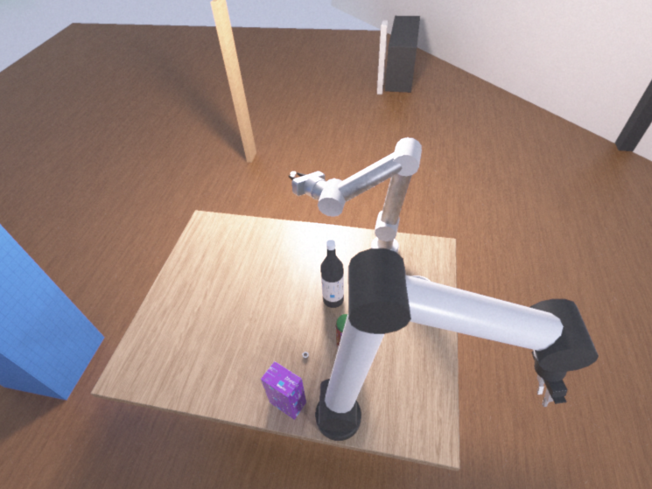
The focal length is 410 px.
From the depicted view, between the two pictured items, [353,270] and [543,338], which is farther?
[543,338]

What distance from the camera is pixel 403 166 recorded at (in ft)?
4.003

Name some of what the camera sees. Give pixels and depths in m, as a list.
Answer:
- bottle [332,276]: 1.283 m
- box [283,389]: 1.055 m

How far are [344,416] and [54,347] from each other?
1.583 m

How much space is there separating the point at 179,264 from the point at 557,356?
51.23 inches

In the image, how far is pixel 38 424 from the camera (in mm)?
1924

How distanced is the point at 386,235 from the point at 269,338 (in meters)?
0.543

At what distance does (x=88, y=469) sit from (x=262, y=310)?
1.203 m

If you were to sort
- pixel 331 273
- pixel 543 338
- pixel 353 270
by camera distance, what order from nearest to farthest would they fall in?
pixel 353 270 < pixel 543 338 < pixel 331 273

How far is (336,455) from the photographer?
1790 mm

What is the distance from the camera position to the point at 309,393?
4.005ft

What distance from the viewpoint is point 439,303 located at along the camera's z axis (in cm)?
68.4

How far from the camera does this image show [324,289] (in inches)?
53.35

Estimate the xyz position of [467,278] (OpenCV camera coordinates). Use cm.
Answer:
(83.5, 20.3, 240.3)

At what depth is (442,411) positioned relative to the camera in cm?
117.1

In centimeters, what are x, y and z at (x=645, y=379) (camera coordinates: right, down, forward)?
(153.5, 64.9, 197.0)

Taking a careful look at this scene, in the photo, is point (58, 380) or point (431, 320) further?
point (58, 380)

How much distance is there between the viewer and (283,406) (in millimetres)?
1136
